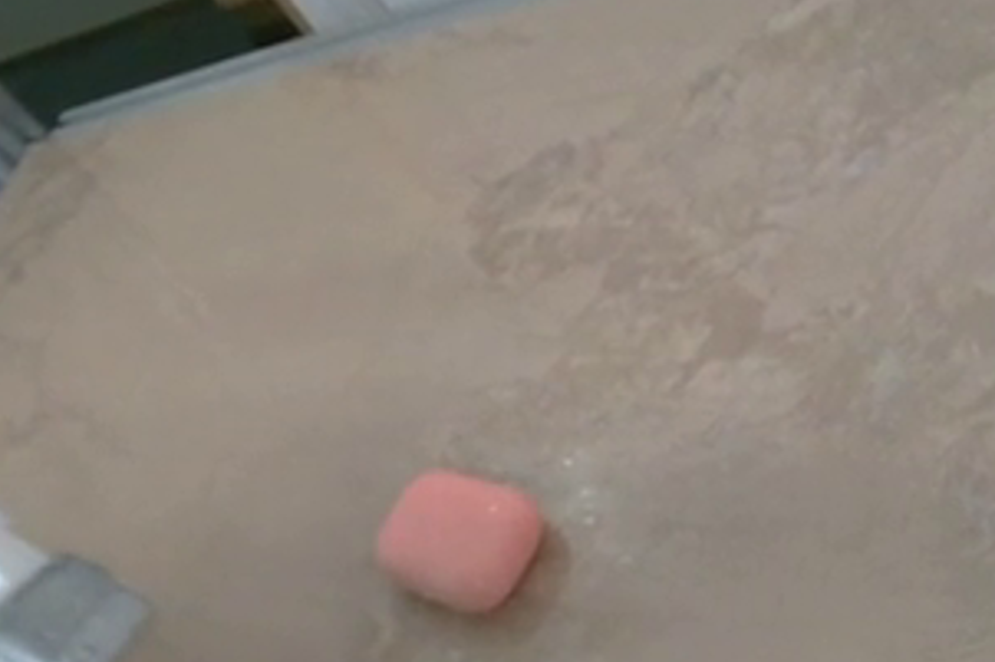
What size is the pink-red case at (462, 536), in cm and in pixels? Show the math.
Actual span ≈ 4.5 cm
Endpoints: (431, 599), (490, 481)
Span in the image = √((490 − 431)² + (599 − 481)²) = 132 px
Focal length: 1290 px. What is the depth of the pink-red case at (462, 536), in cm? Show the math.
Depth = focal length × actual span ÷ span in the image = 1290 × 4.5 ÷ 132 = 44.0 cm
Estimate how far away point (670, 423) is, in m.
0.44
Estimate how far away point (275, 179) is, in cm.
69.2
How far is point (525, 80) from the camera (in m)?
0.61
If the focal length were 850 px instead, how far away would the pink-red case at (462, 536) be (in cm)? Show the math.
Depth = focal length × actual span ÷ span in the image = 850 × 4.5 ÷ 132 = 29.0 cm
